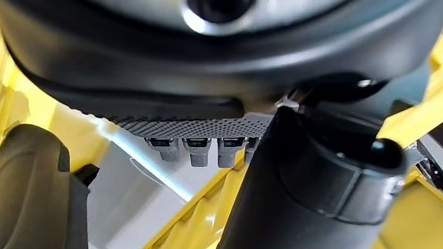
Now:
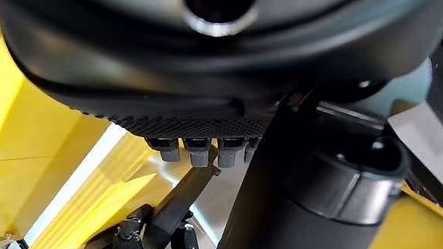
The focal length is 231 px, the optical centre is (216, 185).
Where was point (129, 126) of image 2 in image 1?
on the gripper
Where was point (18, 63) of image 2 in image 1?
on the gripper
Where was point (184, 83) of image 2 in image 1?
on the gripper
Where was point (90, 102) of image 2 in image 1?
on the gripper
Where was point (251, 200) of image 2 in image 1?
on the gripper
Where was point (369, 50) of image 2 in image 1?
on the gripper
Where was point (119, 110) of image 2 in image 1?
on the gripper
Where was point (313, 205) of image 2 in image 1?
on the gripper
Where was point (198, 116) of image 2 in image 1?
on the gripper
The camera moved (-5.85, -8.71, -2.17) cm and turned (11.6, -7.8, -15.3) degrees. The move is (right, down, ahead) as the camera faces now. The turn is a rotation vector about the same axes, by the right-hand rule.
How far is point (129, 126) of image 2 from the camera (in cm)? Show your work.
Match in image 1: it moves with the camera, so can't triangulate
Depth ≈ 8.8 cm
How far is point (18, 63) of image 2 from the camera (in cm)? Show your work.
Match in image 1: it moves with the camera, so can't triangulate
Depth ≈ 5.5 cm
